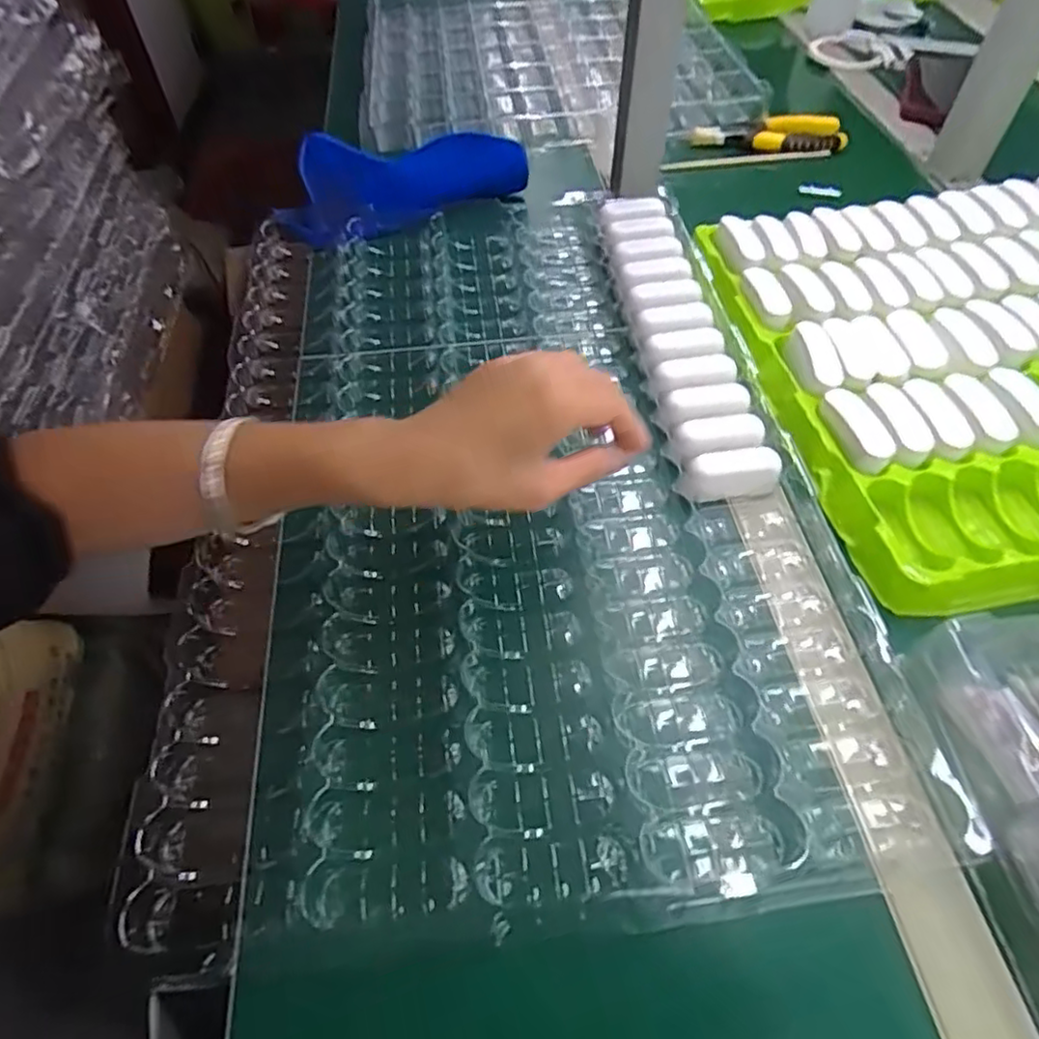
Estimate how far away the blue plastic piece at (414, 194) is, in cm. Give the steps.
Edges: (300, 180), (528, 180)
Physical size: about 23.0 cm
Size in pixels = 528 - 300 = 228 px
Focal length: about 650 px
Depth = focal length * physical size / size in pixels = 650 * 23.0 / 228 = 65.6 cm
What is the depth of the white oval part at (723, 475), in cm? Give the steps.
Edges: (677, 482), (781, 469)
Physical size: about 7.1 cm
Size in pixels = sqrt((781 - 677)^2 + (482 - 469)^2) = 105 px
Depth = focal length * physical size / size in pixels = 650 * 7.1 / 105 = 44.0 cm
